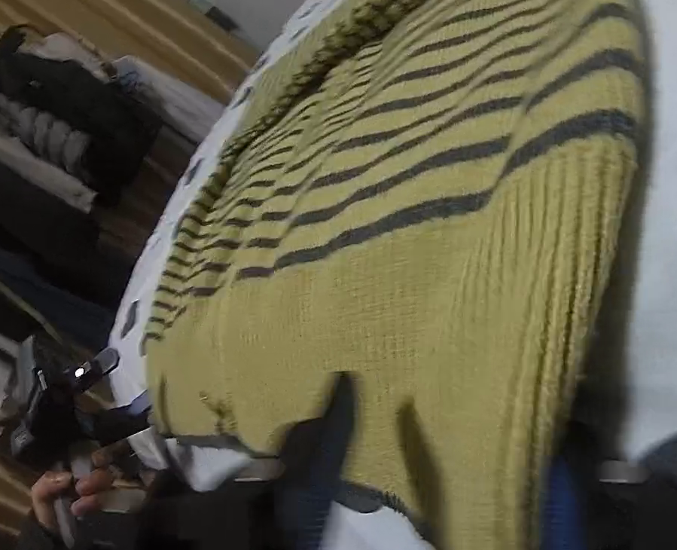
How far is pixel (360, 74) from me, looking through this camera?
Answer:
30.9 cm.
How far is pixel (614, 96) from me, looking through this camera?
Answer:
8.1 cm.
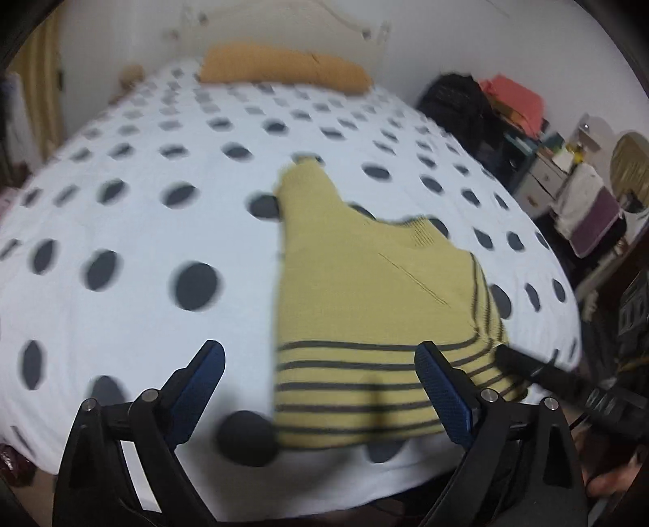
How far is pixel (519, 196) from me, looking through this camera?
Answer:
111.6 cm.
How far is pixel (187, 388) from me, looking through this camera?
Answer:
7.4 cm.
